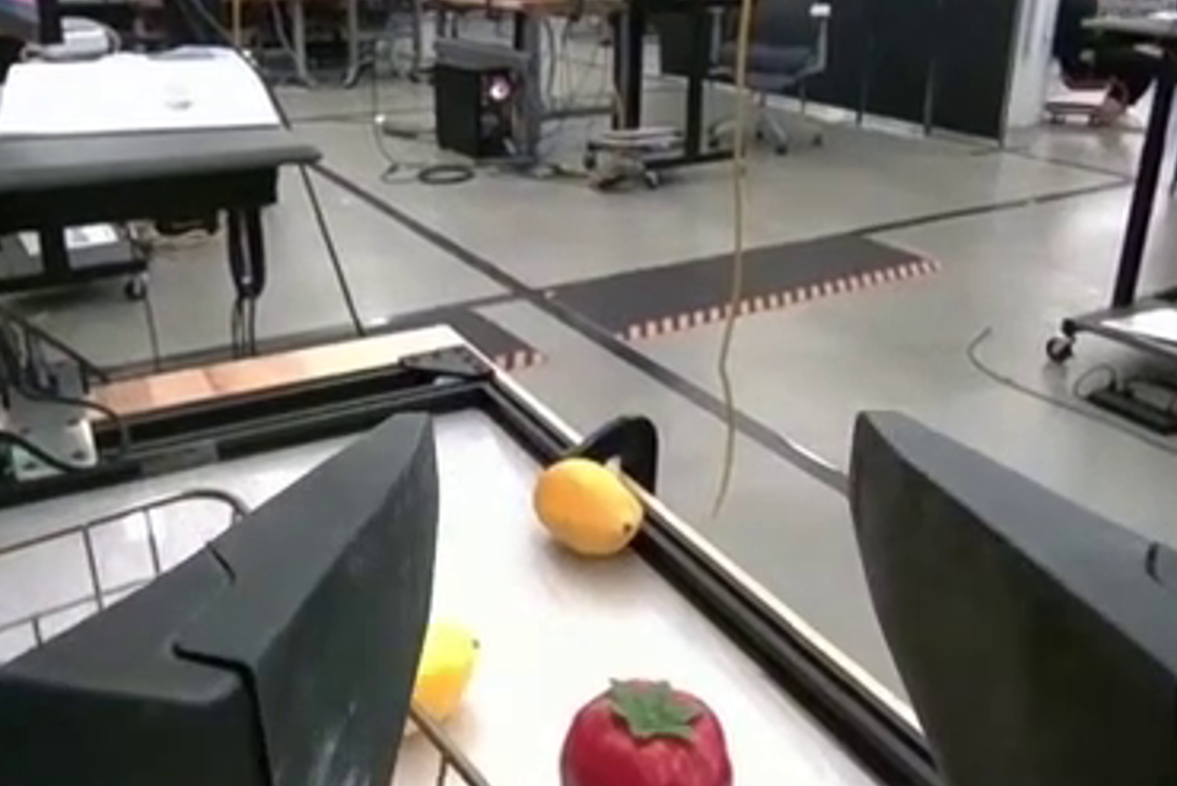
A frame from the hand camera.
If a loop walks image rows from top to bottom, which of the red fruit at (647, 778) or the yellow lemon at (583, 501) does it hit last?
The red fruit
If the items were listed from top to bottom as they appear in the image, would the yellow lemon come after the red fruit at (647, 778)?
No
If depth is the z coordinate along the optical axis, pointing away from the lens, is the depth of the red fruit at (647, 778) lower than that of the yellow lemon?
Yes
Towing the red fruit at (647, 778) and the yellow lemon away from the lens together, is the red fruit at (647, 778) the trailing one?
Yes
